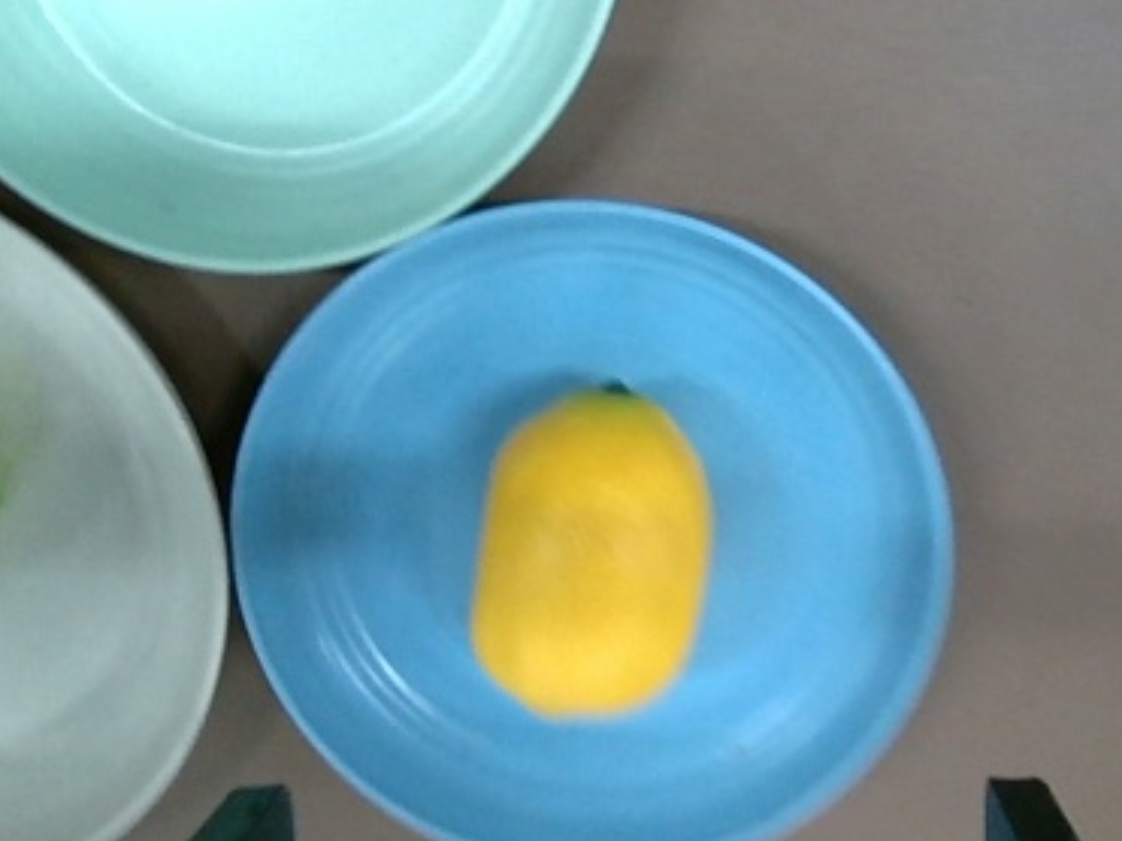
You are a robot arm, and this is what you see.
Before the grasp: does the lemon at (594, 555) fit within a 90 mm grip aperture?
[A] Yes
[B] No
A

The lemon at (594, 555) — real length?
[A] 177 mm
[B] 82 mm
B

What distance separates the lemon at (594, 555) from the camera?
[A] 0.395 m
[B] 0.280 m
B

